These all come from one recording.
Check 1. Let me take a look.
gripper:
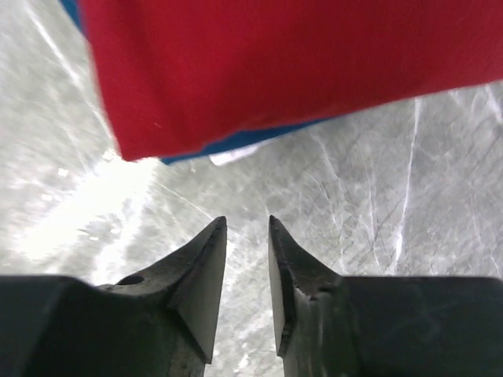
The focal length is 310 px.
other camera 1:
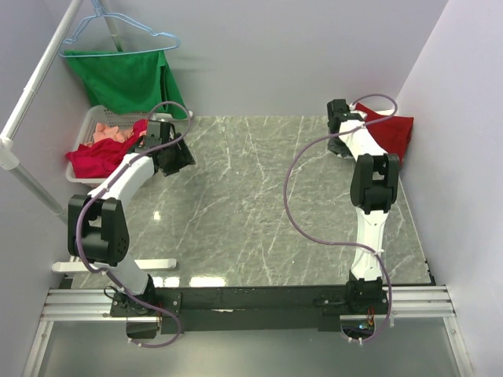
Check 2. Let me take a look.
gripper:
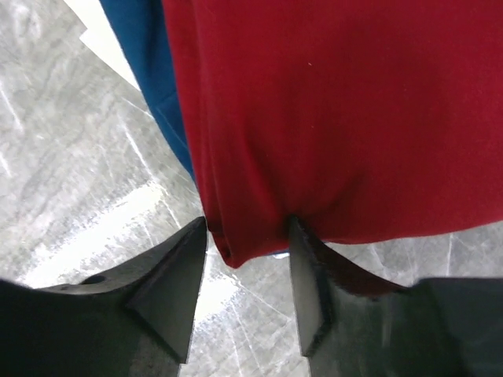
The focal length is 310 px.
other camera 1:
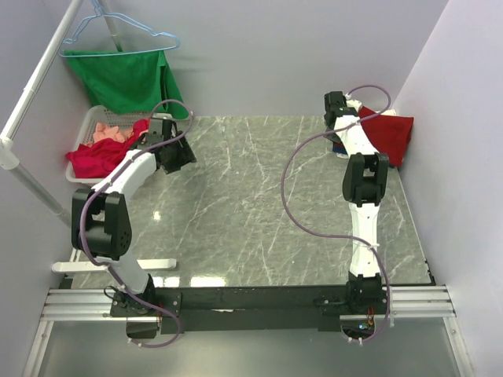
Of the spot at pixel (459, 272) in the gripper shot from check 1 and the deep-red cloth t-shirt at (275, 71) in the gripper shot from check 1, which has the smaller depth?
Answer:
the deep-red cloth t-shirt at (275, 71) in the gripper shot from check 1
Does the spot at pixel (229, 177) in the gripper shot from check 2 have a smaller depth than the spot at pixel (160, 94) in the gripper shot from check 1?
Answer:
no
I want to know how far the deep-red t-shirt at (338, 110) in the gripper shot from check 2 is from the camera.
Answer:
~12.2 cm
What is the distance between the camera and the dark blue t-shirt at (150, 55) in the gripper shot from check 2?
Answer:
~13.9 cm
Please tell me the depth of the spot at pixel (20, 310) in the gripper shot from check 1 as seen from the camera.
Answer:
~3.2 cm
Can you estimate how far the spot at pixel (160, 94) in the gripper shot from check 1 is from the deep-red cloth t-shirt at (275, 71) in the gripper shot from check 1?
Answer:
~4.0 cm
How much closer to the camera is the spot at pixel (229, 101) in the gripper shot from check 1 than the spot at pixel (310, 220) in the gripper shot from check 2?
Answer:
3.1 cm
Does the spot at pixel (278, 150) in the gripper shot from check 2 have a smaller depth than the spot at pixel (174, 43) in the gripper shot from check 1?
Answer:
no
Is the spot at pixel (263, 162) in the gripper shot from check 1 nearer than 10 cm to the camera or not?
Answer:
no
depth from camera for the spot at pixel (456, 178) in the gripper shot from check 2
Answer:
~12.5 cm
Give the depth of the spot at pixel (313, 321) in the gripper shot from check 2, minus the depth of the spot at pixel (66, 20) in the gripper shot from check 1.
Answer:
-7.0 cm
